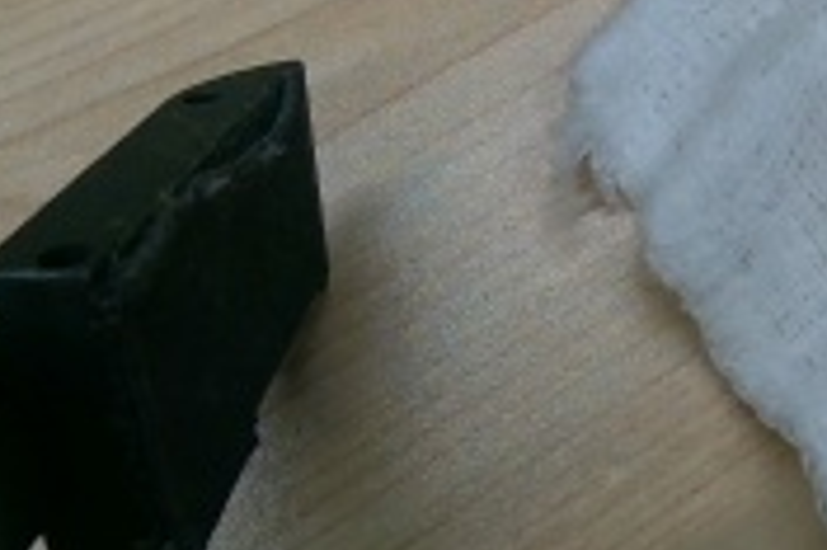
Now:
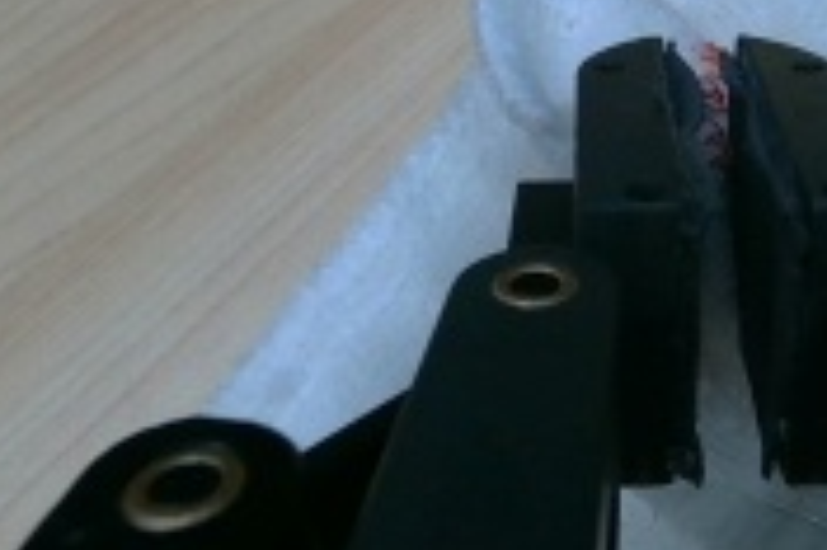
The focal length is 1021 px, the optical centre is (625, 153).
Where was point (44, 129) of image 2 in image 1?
out of view
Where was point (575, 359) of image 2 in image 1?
on the gripper
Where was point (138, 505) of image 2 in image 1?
on the gripper
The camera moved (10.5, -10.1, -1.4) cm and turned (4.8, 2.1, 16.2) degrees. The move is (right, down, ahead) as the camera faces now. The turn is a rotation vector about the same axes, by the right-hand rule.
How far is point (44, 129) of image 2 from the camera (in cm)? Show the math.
Match in image 1: out of view, so can't triangulate
Depth ≈ 18.3 cm
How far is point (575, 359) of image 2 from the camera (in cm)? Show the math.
Match in image 1: it moves with the camera, so can't triangulate
Depth ≈ 6.8 cm
